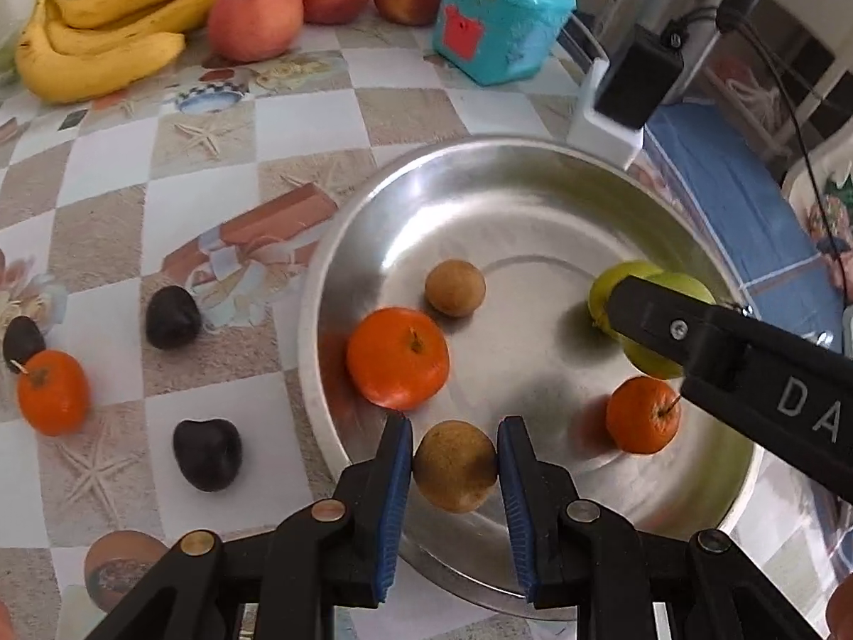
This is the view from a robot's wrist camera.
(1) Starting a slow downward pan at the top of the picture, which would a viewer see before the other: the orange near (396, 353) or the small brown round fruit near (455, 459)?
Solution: The orange
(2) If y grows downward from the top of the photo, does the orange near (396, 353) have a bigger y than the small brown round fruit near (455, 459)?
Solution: No
